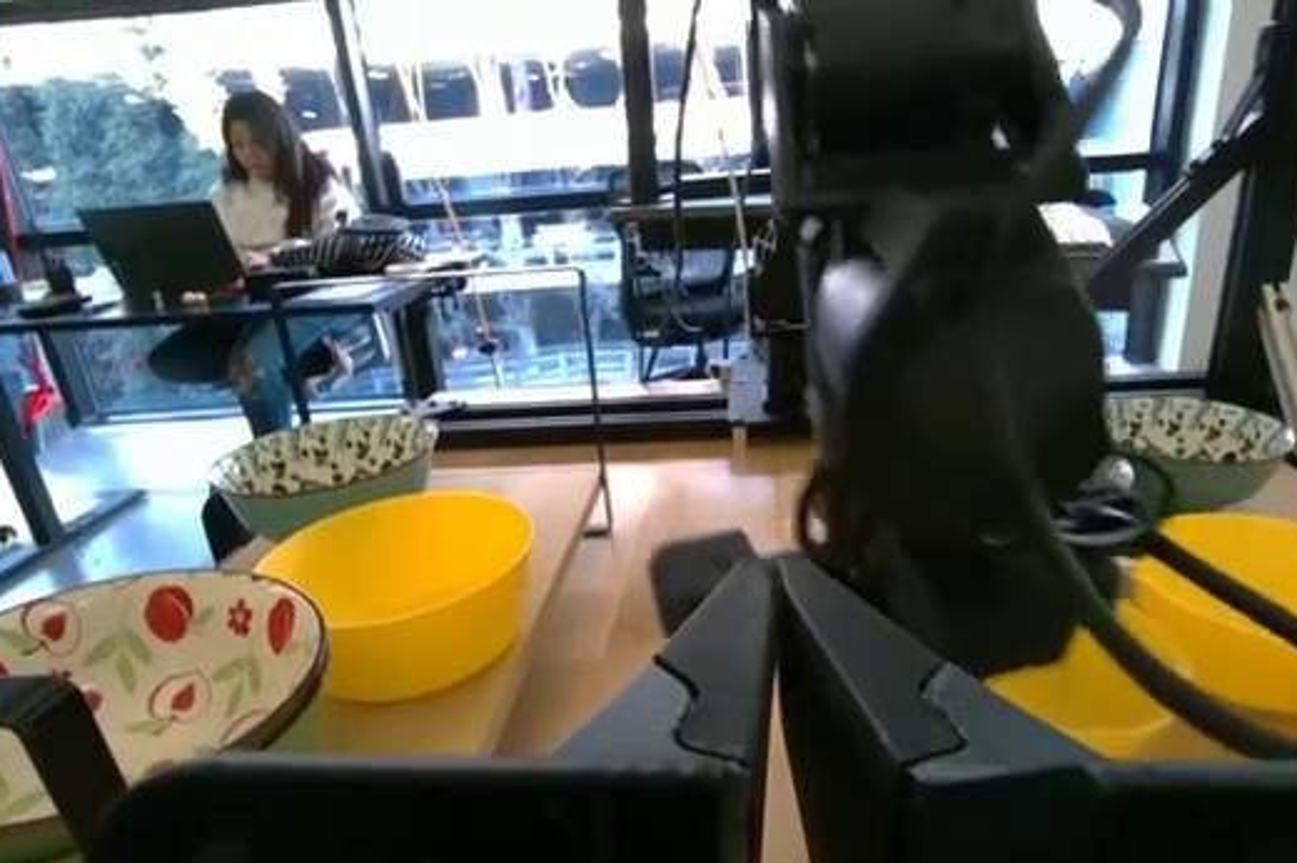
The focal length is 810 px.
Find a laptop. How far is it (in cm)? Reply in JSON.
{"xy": [168, 248], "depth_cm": 195.8}
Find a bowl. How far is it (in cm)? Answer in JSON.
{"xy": [410, 562], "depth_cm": 39.1}
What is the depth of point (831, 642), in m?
0.079
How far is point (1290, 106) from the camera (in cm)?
58.4
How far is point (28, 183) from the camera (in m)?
3.002
